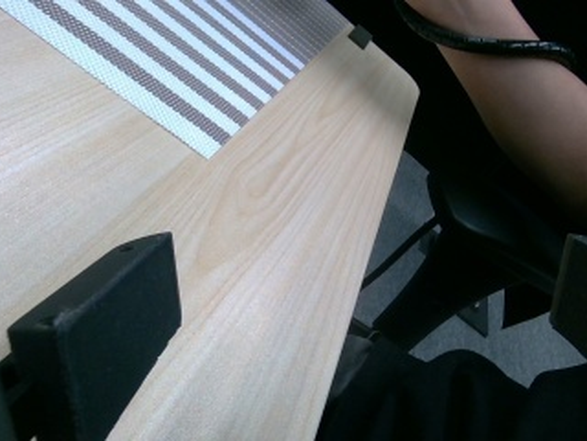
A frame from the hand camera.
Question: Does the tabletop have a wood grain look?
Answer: Yes, it does.

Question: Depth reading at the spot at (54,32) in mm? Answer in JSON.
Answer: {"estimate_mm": 191}

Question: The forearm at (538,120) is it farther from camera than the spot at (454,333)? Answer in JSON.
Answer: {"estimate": false}

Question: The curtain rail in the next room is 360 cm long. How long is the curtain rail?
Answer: The curtain rail is 360 cm long.

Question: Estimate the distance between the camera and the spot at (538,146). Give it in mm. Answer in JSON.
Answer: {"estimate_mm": 313}

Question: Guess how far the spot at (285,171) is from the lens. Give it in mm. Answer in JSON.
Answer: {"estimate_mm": 221}

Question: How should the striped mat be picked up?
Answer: Pinch a corner and lift gently.

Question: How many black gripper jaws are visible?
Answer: Two black gripper jaws are visible.

